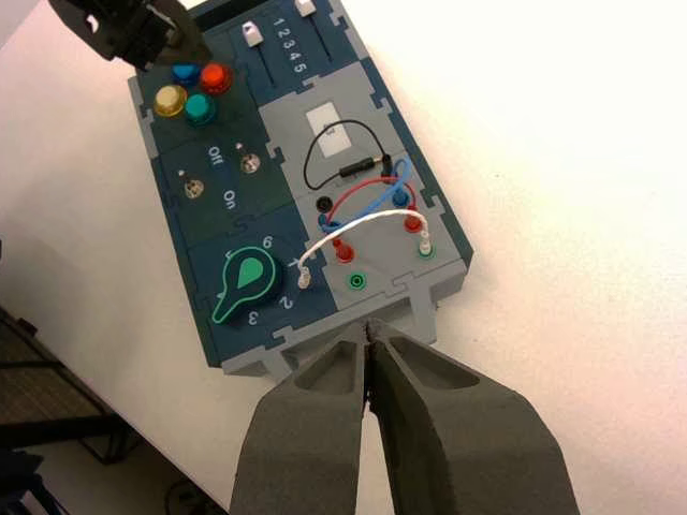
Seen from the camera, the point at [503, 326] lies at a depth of 0.400 m.
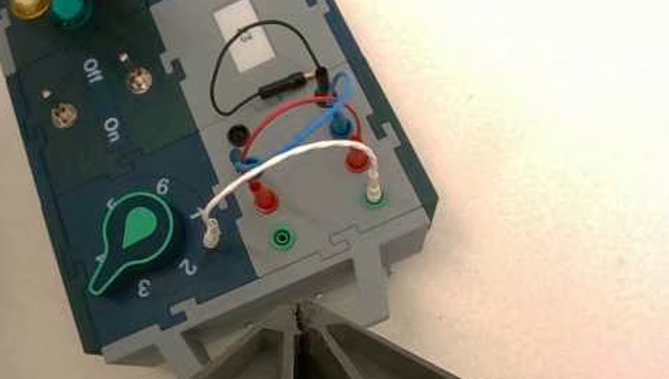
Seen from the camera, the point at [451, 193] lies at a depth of 0.430 m.
